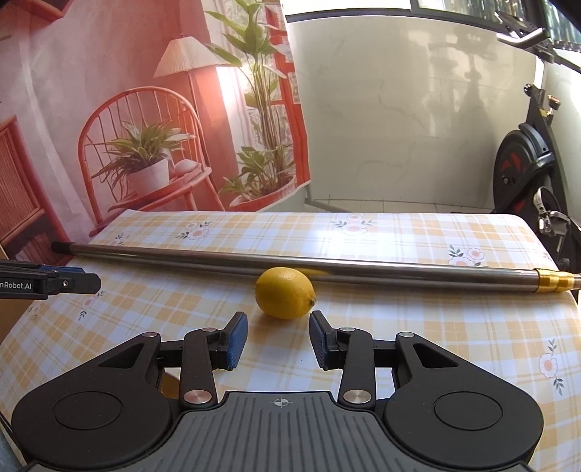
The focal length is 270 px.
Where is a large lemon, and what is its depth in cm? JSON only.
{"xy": [285, 294], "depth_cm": 26.1}
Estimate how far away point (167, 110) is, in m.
0.697
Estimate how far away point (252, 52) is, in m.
0.797
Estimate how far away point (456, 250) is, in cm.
31.8
